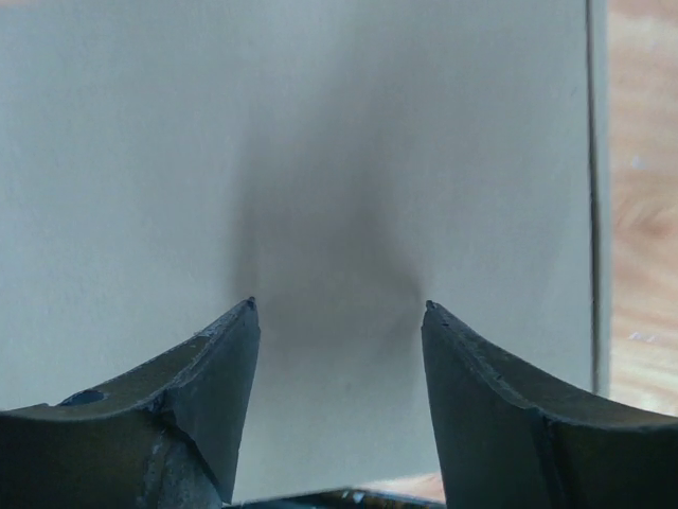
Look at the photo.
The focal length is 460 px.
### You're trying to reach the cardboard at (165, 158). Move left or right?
left

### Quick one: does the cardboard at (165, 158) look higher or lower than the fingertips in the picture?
higher

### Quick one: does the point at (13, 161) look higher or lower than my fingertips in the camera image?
higher

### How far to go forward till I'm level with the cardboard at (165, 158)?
3.3 inches

